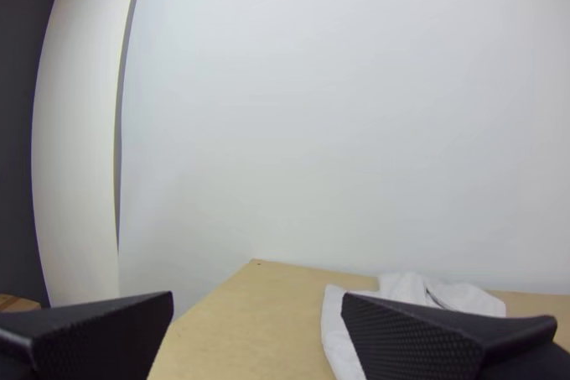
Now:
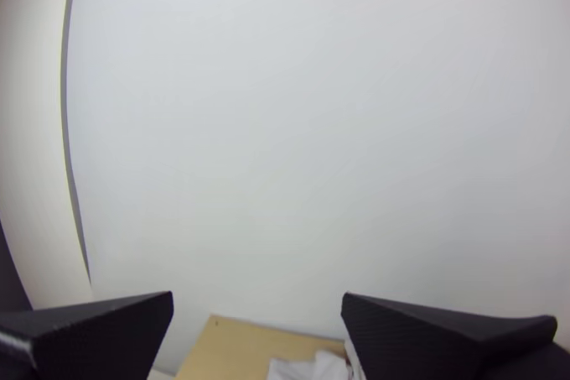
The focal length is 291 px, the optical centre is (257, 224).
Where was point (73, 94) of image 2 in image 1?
[132, 48]
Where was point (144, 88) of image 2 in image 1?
[201, 32]
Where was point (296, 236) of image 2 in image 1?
[343, 144]
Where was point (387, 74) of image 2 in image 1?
[398, 4]
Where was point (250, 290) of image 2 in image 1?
[297, 216]
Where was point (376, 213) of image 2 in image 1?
[415, 114]
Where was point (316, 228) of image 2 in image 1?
[361, 133]
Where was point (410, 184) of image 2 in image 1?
[438, 87]
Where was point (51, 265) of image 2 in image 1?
[77, 234]
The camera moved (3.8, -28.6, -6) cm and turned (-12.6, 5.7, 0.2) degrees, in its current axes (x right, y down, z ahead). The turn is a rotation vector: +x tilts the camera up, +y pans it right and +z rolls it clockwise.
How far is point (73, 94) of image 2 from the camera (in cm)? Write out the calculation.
Same point in image 1: (132, 48)
Lens distortion: too large to triangulate
Depth by eye ≈ 52.4 cm
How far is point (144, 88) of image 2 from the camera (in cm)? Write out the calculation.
Same point in image 1: (201, 32)
Lens distortion: too large to triangulate
Depth by eye ≈ 48.5 cm
